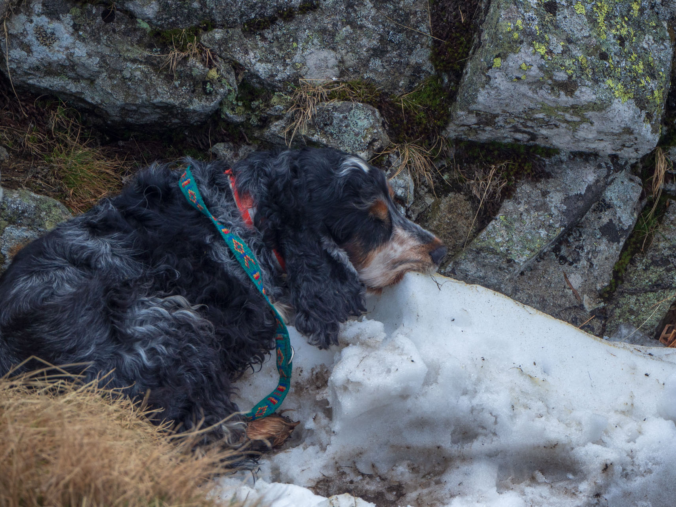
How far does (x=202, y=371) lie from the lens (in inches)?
124

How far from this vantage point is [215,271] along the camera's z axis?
3.22m

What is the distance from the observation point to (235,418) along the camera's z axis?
11.1 ft

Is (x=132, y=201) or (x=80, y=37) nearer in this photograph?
(x=132, y=201)

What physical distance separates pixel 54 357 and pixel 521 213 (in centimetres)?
363

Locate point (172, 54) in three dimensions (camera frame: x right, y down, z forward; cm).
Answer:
(-133, -161, 440)

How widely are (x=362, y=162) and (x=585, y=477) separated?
2.30 meters

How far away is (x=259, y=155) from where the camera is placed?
3.61 m

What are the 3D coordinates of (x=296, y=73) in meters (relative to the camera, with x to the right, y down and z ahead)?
(-0.36, -1.54, 4.66)

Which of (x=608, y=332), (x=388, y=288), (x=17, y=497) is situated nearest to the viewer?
(x=17, y=497)

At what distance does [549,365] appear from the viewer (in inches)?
139

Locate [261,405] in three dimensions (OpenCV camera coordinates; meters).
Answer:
(-0.49, 0.97, 3.49)

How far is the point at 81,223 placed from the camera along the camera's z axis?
10.7 feet

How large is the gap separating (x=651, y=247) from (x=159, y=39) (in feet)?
15.0

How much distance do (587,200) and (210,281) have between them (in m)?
3.29

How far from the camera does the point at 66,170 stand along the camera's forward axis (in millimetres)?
4487

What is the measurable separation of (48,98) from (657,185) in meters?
5.26

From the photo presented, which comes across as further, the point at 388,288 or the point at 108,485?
the point at 388,288

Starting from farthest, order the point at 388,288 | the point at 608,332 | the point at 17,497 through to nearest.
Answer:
the point at 608,332, the point at 388,288, the point at 17,497

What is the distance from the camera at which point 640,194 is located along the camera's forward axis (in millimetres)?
4794

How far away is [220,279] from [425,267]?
139cm

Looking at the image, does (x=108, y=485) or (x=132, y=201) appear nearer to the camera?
(x=108, y=485)

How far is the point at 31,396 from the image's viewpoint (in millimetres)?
2175
